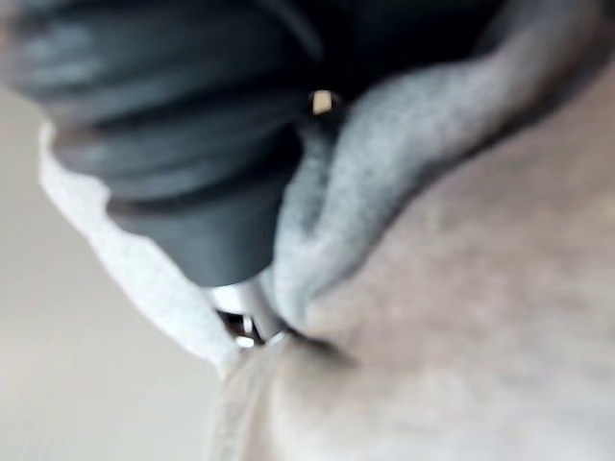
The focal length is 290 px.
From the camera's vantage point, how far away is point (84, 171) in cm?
6.7

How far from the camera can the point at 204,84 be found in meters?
0.056

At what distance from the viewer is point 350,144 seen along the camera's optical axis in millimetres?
77

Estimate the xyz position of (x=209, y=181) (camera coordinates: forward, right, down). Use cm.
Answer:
(7.0, -2.2, -1.5)

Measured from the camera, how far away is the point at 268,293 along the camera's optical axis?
0.309 feet

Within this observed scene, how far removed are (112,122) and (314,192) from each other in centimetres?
4.9

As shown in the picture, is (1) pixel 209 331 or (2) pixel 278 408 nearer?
(2) pixel 278 408

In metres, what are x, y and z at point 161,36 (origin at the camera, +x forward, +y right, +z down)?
(0.053, -0.026, -0.038)

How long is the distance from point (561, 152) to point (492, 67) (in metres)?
0.026

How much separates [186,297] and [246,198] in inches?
1.47

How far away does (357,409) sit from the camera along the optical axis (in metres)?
0.061

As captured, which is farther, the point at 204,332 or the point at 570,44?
the point at 204,332

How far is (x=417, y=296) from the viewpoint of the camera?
2.62 inches

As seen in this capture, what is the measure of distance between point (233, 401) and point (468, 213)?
0.080 meters

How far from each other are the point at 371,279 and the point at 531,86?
5.9cm

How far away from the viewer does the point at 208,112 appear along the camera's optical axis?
0.060m

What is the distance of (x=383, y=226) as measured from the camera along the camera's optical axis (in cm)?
7.9

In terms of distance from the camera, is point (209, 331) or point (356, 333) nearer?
point (356, 333)

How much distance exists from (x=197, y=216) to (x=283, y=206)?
2.2 centimetres

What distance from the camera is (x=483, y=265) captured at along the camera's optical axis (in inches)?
2.40

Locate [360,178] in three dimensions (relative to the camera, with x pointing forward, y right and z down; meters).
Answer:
(0.076, 0.016, -0.017)
